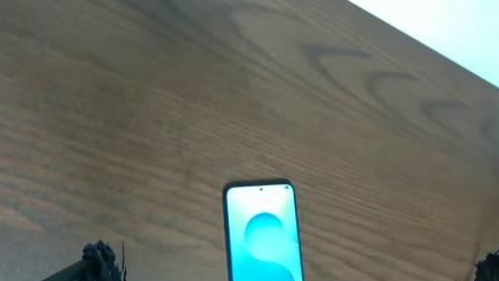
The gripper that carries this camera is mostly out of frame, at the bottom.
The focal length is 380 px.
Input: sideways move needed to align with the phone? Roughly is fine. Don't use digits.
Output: left three centimetres
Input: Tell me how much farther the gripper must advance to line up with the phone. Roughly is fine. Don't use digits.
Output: twenty-one centimetres
